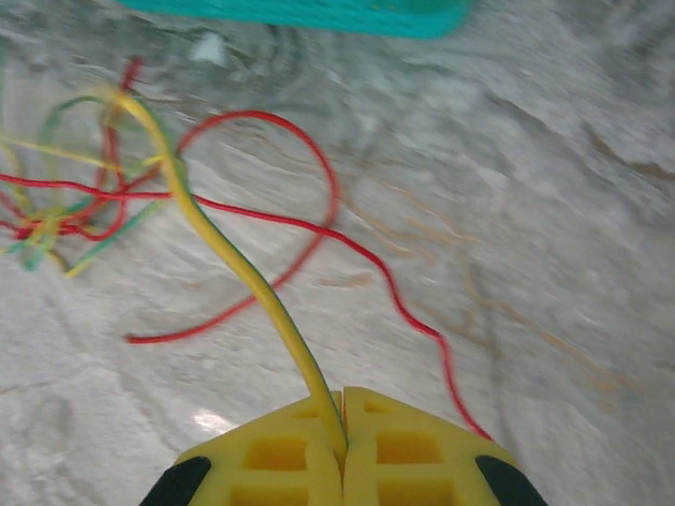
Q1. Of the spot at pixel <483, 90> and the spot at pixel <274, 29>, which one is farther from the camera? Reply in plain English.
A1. The spot at pixel <274, 29>, I'd say.

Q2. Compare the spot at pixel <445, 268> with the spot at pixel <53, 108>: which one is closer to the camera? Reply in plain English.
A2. It looks like the spot at pixel <445, 268> is nearer.

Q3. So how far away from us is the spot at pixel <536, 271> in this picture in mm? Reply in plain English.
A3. Close to 160 millimetres.

